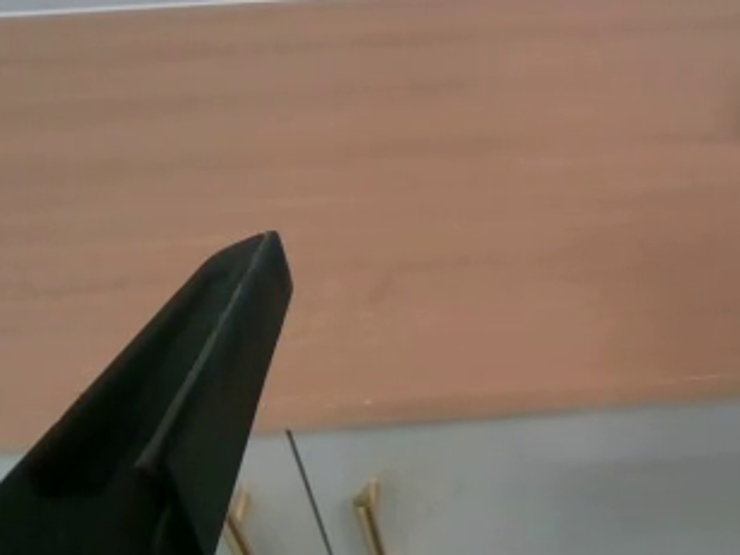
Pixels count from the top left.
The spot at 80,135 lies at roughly 0.692 meters from the camera.
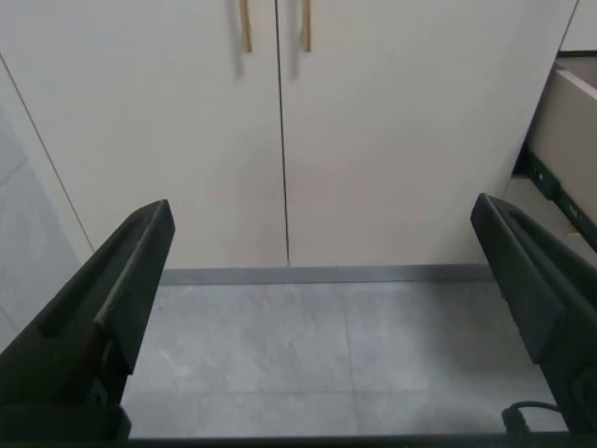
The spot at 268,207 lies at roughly 0.795 meters from the camera.
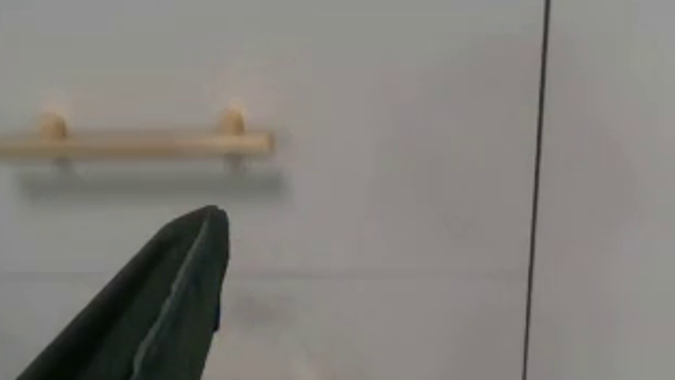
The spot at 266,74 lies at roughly 0.367 meters from the camera.
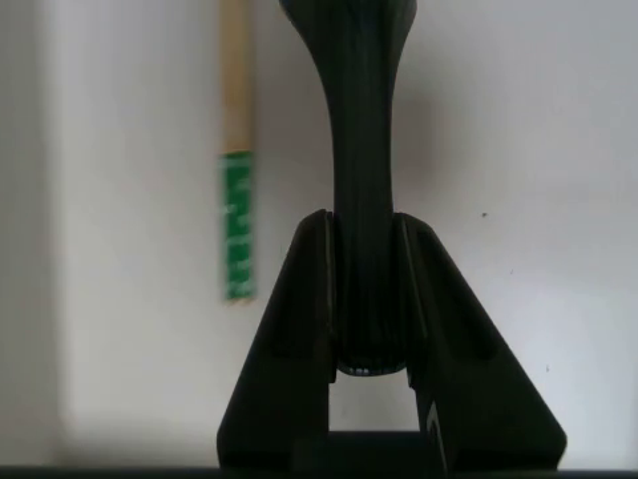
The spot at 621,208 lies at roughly 0.210 meters from the camera.
